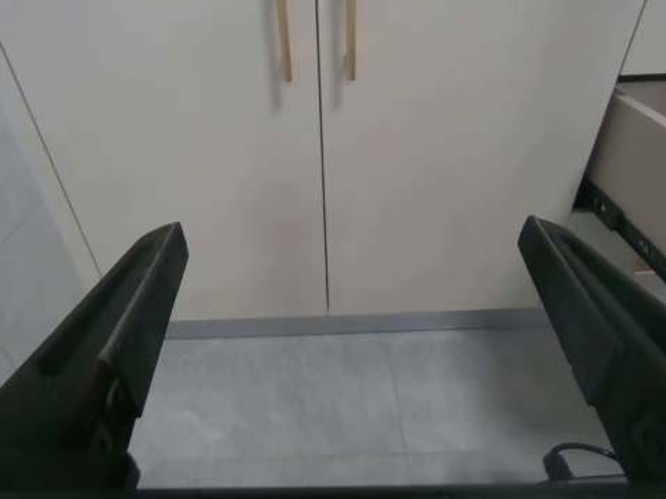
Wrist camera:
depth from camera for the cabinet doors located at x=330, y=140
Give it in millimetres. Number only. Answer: 667
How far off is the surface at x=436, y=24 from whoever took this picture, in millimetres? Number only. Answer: 572
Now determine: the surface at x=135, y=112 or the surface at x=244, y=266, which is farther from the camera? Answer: surface at x=244, y=266
